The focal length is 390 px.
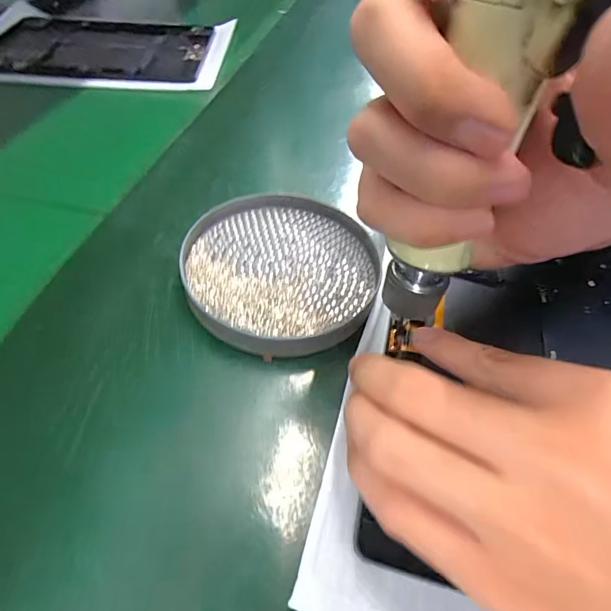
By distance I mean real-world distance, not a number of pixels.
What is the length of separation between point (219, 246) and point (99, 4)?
34.06 inches

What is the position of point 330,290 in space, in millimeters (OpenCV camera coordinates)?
(14, -9, 231)

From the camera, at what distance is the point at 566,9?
3.57 inches

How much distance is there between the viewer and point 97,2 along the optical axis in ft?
2.569

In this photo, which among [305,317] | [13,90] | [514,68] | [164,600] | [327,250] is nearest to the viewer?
[514,68]

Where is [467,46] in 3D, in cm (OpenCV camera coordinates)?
(4.4, -7.0, 10.7)

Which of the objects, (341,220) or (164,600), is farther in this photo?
(164,600)

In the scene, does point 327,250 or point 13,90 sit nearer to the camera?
point 327,250

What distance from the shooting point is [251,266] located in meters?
0.238

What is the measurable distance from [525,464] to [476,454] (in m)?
0.012

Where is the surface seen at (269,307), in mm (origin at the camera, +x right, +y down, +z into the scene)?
(-19, 1, 216)

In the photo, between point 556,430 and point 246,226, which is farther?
point 246,226

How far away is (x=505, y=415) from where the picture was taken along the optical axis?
0.118 m

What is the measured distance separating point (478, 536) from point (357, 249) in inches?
6.93

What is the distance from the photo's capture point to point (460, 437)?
0.390 feet

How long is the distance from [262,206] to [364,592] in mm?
219

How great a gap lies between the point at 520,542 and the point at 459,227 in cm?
9.3

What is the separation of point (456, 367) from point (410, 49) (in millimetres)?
120

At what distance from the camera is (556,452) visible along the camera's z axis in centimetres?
10.7

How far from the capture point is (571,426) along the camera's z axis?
0.362ft

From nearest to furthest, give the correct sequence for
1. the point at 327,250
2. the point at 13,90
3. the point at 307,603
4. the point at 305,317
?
1. the point at 307,603
2. the point at 305,317
3. the point at 327,250
4. the point at 13,90

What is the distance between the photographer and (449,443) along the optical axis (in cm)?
11.9

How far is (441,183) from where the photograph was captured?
0.388 ft
